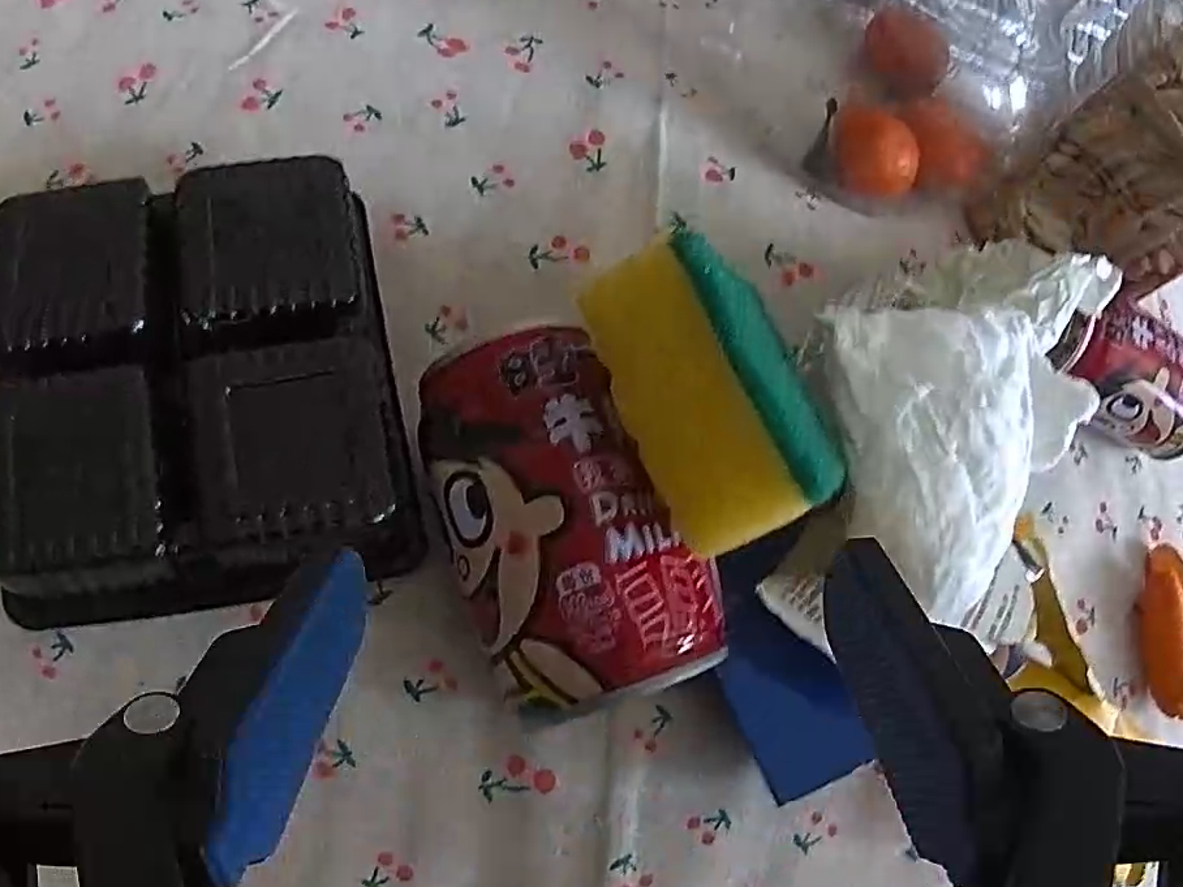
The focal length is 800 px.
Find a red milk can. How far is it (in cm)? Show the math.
Pixel: (573, 511)
Edges: (502, 333), (627, 690)
Apparent span = sqrt((627 - 502)^2 + (690 - 333)^2) = 378 px
True span ≈ 8.1 cm
Depth = focal length * true span / apparent span = 800 * 8.1 / 378 = 17.1 cm
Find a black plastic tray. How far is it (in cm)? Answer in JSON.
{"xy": [183, 380], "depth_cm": 16.5}
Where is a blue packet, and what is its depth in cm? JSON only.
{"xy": [788, 706], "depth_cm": 18.0}
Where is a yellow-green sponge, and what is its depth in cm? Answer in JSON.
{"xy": [704, 394], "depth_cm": 15.0}
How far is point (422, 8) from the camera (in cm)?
26.7
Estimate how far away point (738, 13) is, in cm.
25.7
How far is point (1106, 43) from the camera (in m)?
0.250
